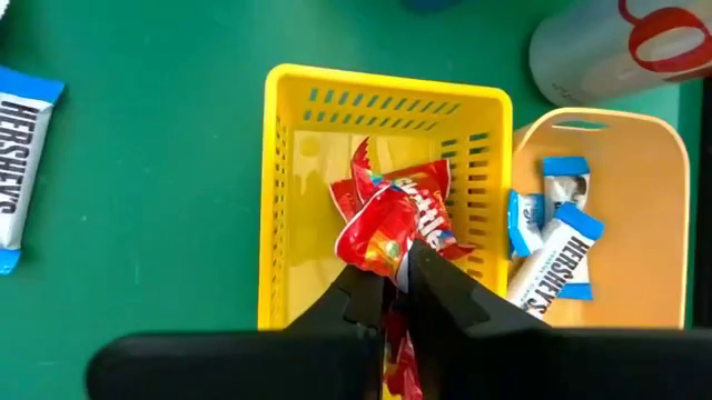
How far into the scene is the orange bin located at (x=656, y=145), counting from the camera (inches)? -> 7.7 inches
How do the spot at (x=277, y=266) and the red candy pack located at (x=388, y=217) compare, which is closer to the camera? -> the red candy pack located at (x=388, y=217)
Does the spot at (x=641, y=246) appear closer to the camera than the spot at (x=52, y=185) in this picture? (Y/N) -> N
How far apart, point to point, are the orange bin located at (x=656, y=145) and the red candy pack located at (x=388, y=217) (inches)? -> 7.4 inches
